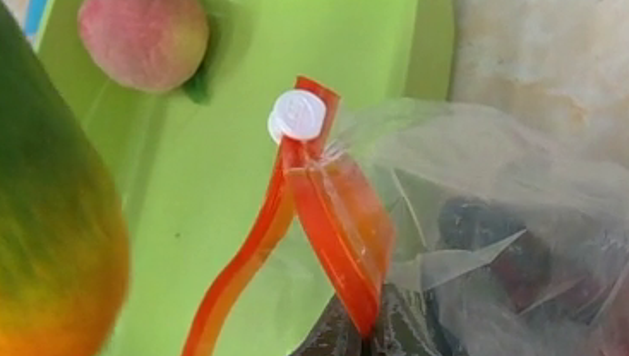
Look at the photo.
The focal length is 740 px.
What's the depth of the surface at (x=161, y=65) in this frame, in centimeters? 46.0 centimeters
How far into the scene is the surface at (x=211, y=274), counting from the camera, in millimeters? 452 millimeters
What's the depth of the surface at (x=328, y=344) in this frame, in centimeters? 10.9 centimeters
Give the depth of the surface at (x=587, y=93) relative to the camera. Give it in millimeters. 333 millimeters
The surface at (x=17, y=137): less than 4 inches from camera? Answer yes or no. No
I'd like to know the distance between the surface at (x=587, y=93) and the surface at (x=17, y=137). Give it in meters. 0.249 meters
